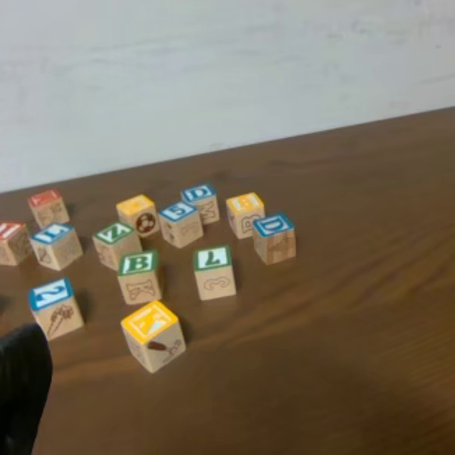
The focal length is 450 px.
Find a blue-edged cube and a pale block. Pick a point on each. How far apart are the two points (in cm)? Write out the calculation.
Blue-edged cube: pixel (57, 317), depth ≈ 33.7 cm
Pale block: pixel (151, 327), depth ≈ 30.3 cm
Gap across the image ≈ 7.9 cm
Depth gap = 33.7 − 30.3 = 3.4 cm
Straight-line distance = √(gap across the image² + depth gap²) = √(7.9² + 3.4²) = 8.6 cm
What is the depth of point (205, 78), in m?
0.58
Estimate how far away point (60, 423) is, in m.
0.28
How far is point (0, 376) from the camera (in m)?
0.08
